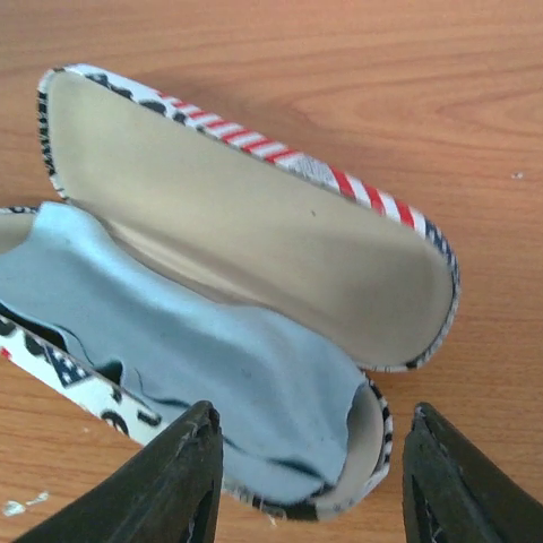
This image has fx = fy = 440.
By how much, and which way, is the light blue cloth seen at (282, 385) off to the side of the gripper? Use a full sentence.
The lateral move that lines the hand up with the light blue cloth is 0.009 m left.
From the camera, how far is the light blue cloth? Use a full sentence.
As far as I can tell, the light blue cloth is 0.126 m from the camera.
